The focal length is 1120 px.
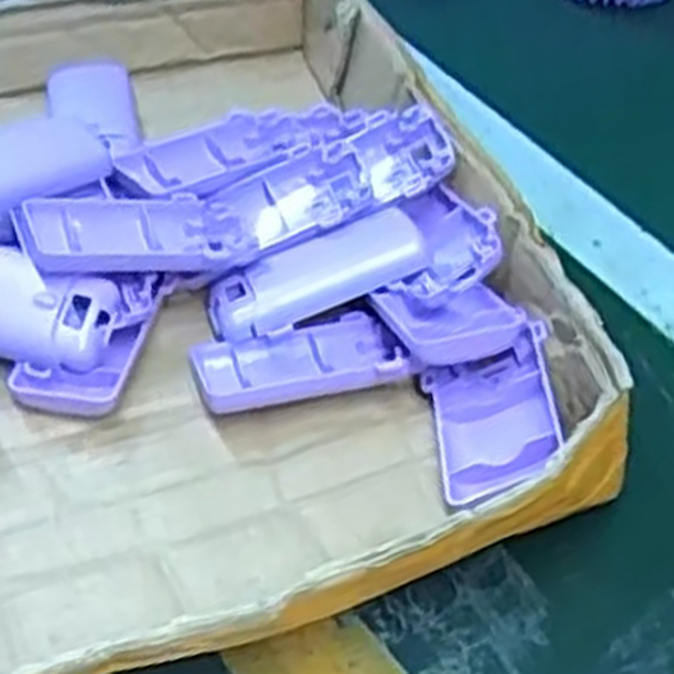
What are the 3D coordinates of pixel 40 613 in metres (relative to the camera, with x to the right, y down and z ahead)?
(-0.101, 0.094, 0.372)

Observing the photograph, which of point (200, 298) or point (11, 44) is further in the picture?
point (11, 44)

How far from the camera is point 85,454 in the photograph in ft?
1.42

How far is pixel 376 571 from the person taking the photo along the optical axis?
0.34m

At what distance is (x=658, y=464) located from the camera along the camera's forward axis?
1.453 ft

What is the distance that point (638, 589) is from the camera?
0.41 metres

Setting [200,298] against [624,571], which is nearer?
[624,571]

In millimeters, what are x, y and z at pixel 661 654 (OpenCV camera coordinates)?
(112, 110, 387)

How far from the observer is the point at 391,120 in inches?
20.68

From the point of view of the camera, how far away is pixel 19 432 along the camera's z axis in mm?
440

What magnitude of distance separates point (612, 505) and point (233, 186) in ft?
0.72

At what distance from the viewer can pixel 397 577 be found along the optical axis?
1.140 ft

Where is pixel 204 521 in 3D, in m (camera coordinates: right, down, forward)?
(-0.049, 0.068, 0.407)

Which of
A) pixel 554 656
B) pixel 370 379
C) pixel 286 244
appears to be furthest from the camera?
pixel 286 244

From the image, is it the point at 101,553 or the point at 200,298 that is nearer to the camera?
the point at 101,553

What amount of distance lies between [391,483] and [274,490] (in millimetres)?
44

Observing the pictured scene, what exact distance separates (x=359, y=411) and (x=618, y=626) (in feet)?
0.42

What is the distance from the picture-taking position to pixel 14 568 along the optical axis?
38.9cm

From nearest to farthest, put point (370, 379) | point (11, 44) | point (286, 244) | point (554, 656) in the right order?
point (554, 656) < point (370, 379) < point (286, 244) < point (11, 44)

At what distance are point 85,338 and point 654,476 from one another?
23.0cm

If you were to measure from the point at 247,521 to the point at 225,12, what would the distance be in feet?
1.06

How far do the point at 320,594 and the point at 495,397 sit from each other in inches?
5.09

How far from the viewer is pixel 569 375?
0.42m
